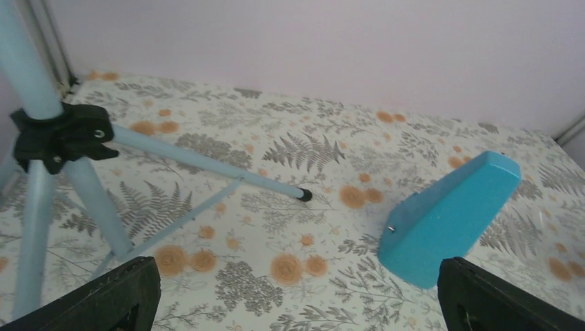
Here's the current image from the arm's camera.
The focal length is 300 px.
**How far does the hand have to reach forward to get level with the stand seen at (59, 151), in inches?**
4.2

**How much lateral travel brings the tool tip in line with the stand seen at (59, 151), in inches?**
left by 6.3

